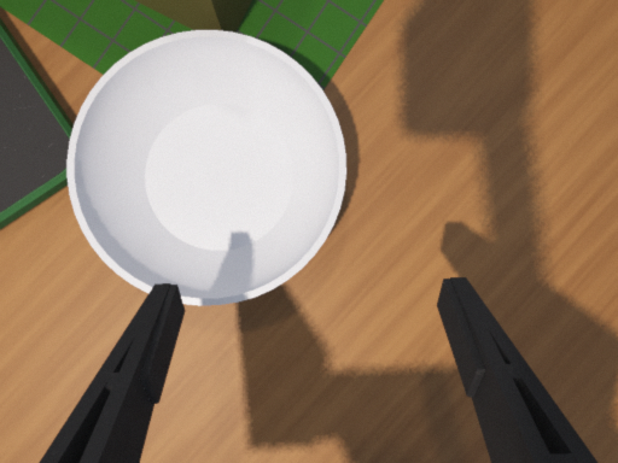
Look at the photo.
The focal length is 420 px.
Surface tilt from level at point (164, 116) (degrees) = 40
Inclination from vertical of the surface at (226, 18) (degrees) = 0
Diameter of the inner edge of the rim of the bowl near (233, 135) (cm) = 8.1
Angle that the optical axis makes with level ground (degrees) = 88
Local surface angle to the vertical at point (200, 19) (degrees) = 0
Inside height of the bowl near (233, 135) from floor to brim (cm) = 1.9
